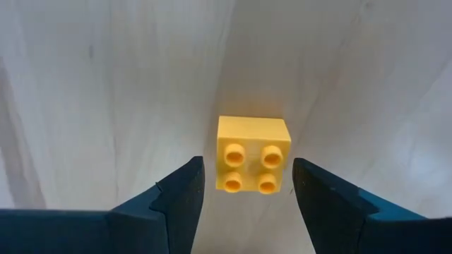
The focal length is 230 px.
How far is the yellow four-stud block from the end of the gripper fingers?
Around 0.8 cm
